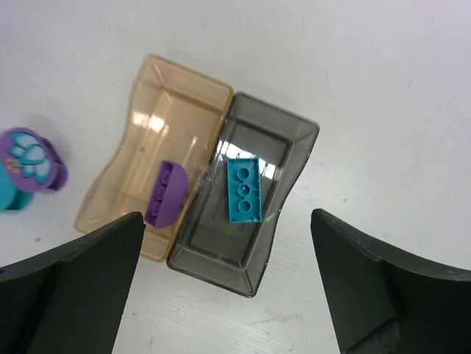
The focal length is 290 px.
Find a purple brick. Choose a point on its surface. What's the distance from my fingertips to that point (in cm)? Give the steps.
Where the fingertips would meet: pixel (226, 216), depth ≈ 14.9 cm
Purple brick: pixel (165, 193), depth ≈ 26.7 cm
Forward = object depth − fingertip depth = 26.7 − 14.9 = 11.8 cm
Right of the fingertips ≈ -6.0 cm
Down from the fingertips ≈ -0.6 cm
Distance = √(forward² + right² + down²) = √(11.8² + (-6.0)² + (-0.6)²) = 13.3 cm
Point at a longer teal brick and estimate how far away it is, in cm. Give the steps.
Location: (243, 189)
Edges: (243, 157), (245, 223)
Apparent size = √((245 − 243)² + (223 − 157)²) = 66 px
Physical size ≈ 6.4 cm
Distance from the camera = focal length × physical size ÷ apparent size = 290 × 6.4 ÷ 66 = 28.1 cm
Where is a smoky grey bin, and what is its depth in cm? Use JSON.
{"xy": [294, 136], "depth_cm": 30.1}
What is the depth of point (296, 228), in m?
0.313
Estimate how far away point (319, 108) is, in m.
0.320
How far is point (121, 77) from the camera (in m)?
0.306
